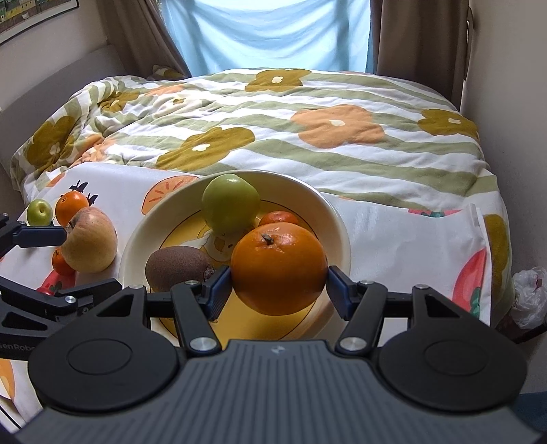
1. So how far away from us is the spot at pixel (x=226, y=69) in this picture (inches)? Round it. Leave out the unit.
57
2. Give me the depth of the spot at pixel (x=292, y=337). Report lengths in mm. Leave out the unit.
155
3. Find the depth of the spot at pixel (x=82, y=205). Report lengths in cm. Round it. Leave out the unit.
28
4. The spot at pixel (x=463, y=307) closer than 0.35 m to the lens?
yes
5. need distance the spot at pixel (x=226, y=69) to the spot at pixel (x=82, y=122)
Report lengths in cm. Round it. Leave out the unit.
96
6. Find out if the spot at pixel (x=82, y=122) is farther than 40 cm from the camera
yes
